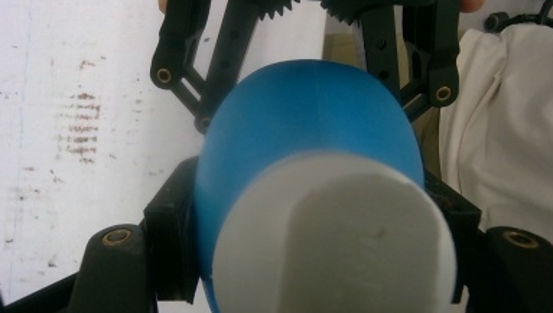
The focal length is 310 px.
<question>depth of the surface at [20, 264]
A rough figure will do.</question>
<answer>13 in</answer>
<question>depth of the surface at [285, 85]
A rough figure will do.</question>
<answer>3 in</answer>
<question>depth of the surface at [20, 201]
A rough figure will do.</question>
<answer>12 in</answer>
<question>depth of the surface at [478, 104]
A rough figure will do.</question>
<answer>17 in</answer>
<question>depth of the surface at [241, 39]
A rough figure will do.</question>
<answer>4 in</answer>
<question>depth of the surface at [341, 97]
A rough figure will do.</question>
<answer>3 in</answer>
